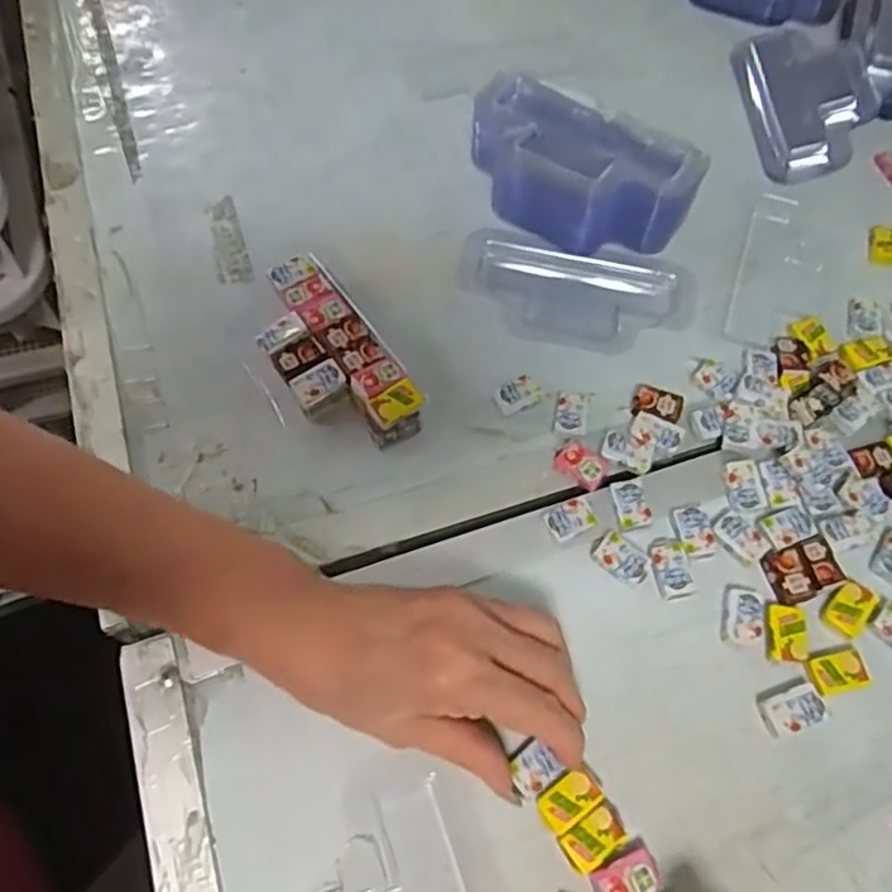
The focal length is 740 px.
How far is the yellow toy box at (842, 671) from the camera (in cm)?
34.2
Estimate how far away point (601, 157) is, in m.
0.427
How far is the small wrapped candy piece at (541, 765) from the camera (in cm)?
31.8
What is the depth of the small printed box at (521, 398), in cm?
40.5
